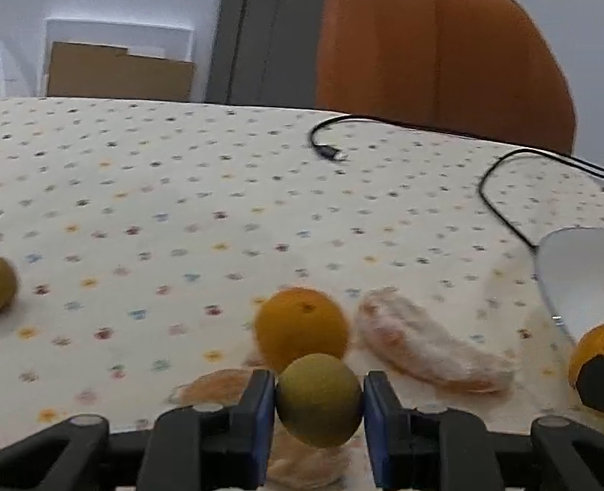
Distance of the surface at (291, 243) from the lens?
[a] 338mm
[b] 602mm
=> a
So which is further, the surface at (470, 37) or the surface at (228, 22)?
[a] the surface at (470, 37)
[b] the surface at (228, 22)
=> b
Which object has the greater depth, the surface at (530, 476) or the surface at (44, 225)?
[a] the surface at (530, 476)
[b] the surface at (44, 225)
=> b
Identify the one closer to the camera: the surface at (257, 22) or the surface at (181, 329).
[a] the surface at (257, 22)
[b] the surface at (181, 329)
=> b
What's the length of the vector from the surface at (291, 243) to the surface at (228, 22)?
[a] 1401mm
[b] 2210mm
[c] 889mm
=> a
